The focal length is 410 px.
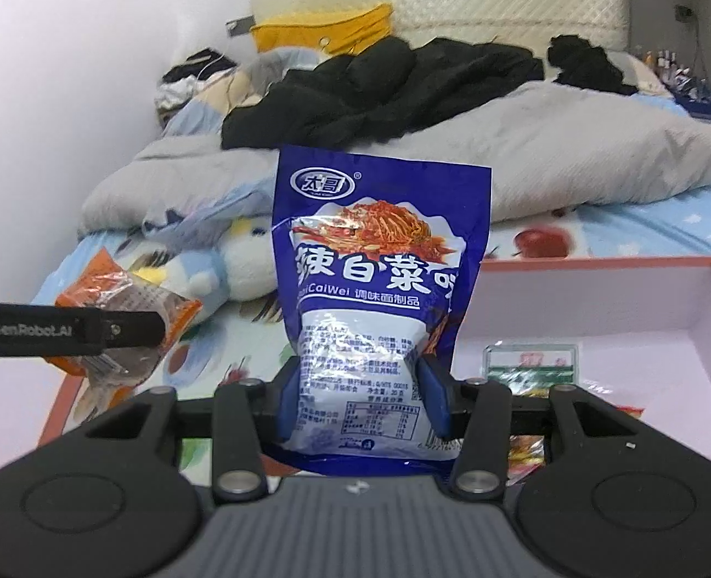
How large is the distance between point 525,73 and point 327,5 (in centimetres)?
121.6

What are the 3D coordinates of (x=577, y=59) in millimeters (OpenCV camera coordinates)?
(759, -770, 1070)

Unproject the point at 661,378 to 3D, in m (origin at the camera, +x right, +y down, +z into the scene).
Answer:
(0.345, 0.107, 0.358)

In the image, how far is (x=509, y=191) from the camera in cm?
57.5

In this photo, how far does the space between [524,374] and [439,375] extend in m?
0.305

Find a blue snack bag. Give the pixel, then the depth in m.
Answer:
(374, 279), 0.154 m

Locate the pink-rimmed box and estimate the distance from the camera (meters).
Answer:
(683, 321), 0.383 meters

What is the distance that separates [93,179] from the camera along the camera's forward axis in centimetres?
130.5

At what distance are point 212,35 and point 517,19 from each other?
1.536m

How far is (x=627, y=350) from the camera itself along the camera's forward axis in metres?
0.397

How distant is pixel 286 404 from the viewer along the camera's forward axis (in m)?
0.100

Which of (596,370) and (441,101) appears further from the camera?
(441,101)

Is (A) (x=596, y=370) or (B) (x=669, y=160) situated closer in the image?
(A) (x=596, y=370)

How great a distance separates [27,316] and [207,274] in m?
0.412

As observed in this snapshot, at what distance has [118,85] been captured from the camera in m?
1.360

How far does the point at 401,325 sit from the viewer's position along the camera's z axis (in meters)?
0.140

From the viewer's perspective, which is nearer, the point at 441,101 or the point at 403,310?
the point at 403,310

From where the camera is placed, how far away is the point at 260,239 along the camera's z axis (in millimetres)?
529

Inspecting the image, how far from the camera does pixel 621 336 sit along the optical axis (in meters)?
0.414
